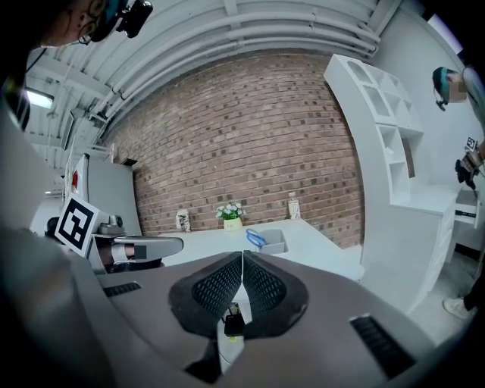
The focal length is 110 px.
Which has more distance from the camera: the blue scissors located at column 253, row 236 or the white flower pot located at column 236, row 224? The white flower pot.
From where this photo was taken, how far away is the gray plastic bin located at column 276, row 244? 325 millimeters.
